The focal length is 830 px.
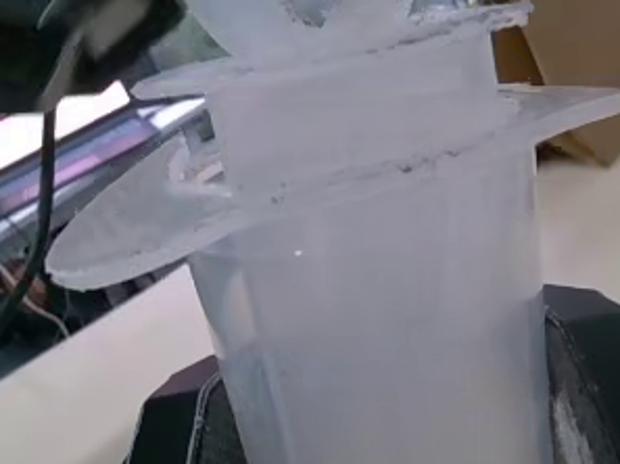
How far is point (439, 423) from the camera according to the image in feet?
0.249

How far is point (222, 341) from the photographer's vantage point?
7.8 cm

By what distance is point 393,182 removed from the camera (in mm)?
70

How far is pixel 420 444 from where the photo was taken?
0.076 m

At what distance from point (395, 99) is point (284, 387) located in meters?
0.028

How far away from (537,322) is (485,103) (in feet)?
0.072

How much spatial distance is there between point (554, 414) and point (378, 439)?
0.020 metres

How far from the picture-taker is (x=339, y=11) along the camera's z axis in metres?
0.075

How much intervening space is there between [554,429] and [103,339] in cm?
63.5

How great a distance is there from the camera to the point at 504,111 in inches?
3.03

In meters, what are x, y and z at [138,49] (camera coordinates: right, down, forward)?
(-0.041, -0.044, 0.204)

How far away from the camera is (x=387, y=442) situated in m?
0.076

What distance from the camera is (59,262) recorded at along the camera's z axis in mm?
73

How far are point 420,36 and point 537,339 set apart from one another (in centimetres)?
3.1

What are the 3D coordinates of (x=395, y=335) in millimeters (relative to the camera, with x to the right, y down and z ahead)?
(8, 9, 74)

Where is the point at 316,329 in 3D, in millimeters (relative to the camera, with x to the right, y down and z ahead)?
(1, 9, 74)

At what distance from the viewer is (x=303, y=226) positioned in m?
0.072
